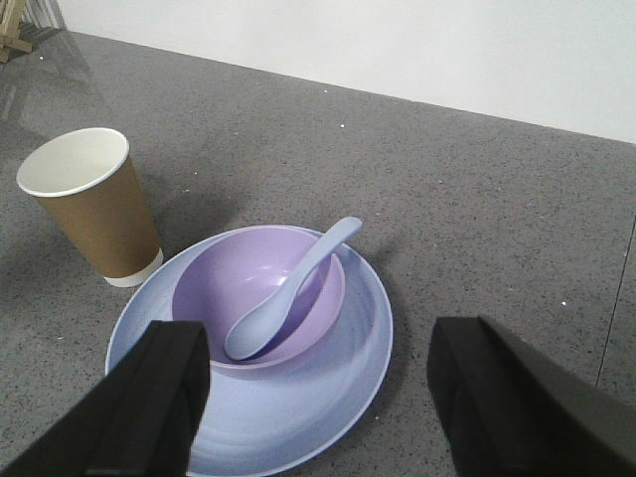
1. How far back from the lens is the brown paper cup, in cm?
39.1 cm
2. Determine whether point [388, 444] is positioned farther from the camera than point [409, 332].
no
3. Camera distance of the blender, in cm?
I can't tell, because I don't see any blender.
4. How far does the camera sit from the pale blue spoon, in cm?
40.1 cm
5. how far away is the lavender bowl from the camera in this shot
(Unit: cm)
42.2 cm
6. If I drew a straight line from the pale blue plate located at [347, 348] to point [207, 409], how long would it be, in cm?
11.5 cm
